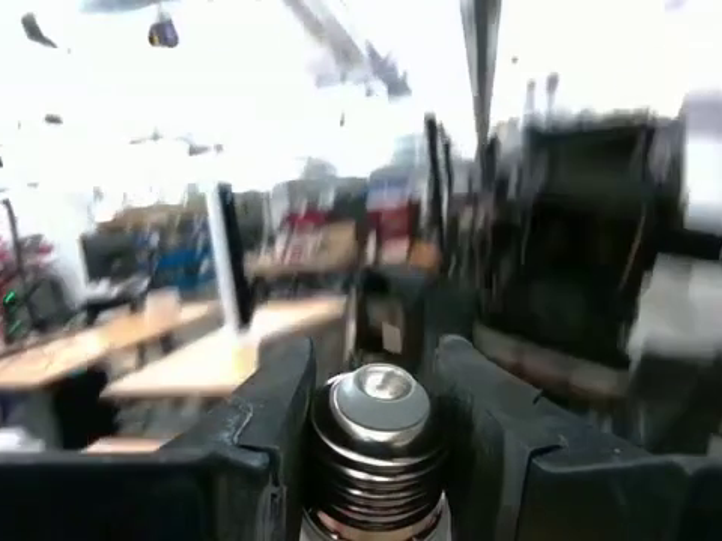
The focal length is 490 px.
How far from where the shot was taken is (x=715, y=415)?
188 mm

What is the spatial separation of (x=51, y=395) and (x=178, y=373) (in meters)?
0.788

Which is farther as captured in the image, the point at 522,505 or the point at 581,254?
the point at 581,254

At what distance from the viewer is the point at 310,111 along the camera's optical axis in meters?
5.231

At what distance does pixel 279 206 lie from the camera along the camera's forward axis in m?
5.323

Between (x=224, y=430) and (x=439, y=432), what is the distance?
0.133 feet

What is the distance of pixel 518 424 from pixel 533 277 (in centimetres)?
16.8

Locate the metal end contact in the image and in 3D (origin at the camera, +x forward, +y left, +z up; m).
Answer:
(381, 391), at (0.091, -0.004, -0.023)

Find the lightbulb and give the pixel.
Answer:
(376, 429)

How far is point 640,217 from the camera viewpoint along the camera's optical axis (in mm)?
199

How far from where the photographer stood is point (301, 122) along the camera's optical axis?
523.7 centimetres

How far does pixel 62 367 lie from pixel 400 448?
118.67 inches

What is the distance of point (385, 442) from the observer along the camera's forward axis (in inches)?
3.25

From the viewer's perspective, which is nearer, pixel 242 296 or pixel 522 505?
pixel 522 505

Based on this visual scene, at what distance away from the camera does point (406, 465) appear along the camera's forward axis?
8.2 centimetres

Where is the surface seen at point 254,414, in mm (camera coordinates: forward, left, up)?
(68, 15, -20)

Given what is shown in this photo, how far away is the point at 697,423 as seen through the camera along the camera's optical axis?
0.186m

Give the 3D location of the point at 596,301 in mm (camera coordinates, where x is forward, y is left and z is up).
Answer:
(212, -99, -13)
